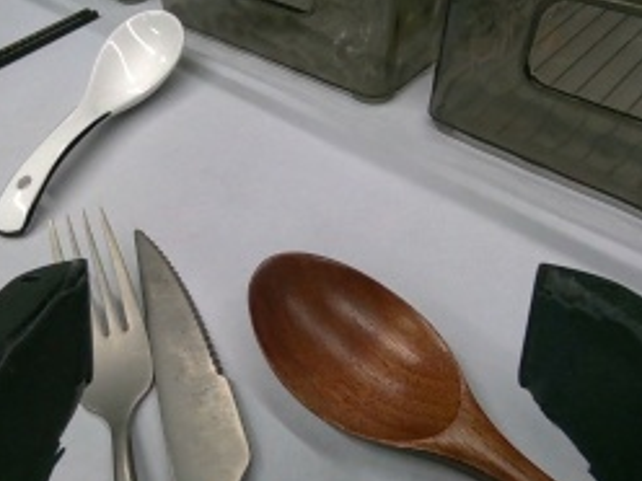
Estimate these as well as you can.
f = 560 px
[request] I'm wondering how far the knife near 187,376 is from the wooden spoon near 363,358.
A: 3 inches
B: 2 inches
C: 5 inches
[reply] B
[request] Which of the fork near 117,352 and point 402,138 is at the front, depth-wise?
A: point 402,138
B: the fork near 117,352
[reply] B
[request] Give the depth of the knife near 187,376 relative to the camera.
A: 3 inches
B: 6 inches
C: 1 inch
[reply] B
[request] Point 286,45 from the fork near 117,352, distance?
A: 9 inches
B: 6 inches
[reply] B
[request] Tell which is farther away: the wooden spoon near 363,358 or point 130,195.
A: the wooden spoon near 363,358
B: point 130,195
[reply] B
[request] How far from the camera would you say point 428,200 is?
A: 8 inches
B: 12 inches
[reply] A
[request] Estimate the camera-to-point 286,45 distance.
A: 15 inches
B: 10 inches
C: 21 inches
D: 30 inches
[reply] B
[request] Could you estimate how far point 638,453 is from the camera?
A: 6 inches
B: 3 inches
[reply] B
